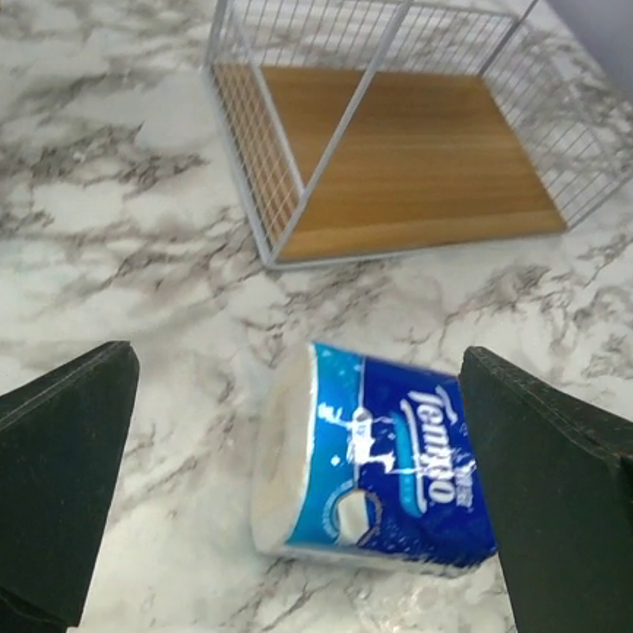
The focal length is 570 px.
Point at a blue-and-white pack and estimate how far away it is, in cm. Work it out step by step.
Pixel: (367, 480)
Edges: (369, 564), (393, 363)
Size in pixels = sqrt((393 - 369)^2 + (564 - 363)^2) = 202 px
Real size ≈ 9.5 cm
Depth = focal length * real size / size in pixels = 570 * 9.5 / 202 = 26.8 cm
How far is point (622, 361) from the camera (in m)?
0.483
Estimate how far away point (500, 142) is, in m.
0.550
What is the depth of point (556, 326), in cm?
47.7
